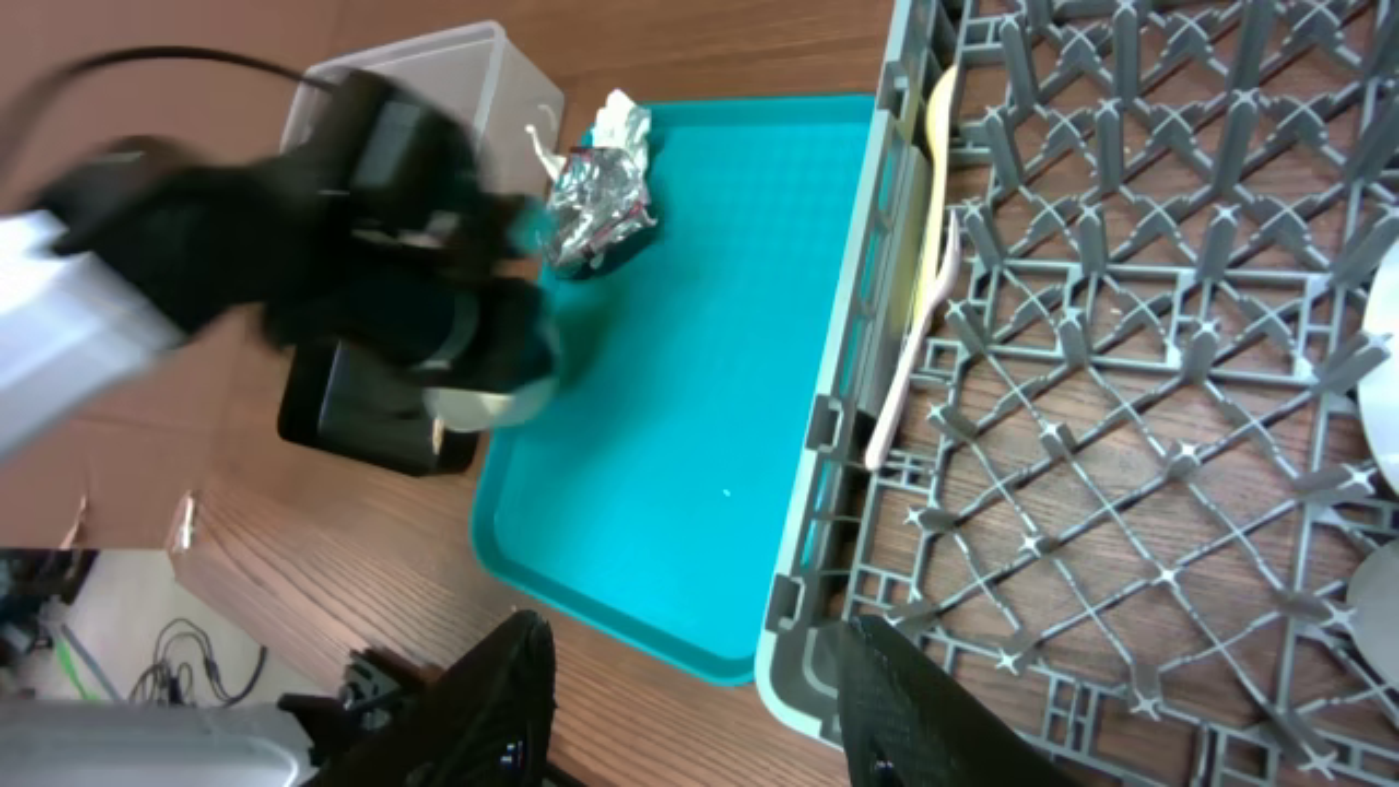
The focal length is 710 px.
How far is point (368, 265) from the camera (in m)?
0.337
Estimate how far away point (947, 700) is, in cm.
6.7
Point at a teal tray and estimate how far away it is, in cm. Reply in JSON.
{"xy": [628, 517], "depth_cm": 53.9}
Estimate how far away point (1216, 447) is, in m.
0.350
